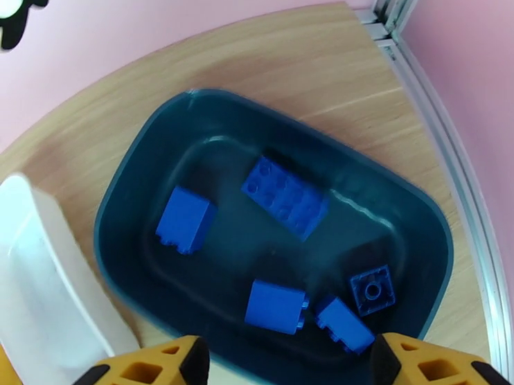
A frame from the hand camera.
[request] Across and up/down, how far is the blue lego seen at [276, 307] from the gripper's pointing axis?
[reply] left 0.009 metres, then down 0.070 metres
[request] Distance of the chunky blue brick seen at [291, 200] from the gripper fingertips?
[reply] 0.144 metres
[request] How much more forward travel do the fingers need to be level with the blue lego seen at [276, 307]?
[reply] 0.088 metres
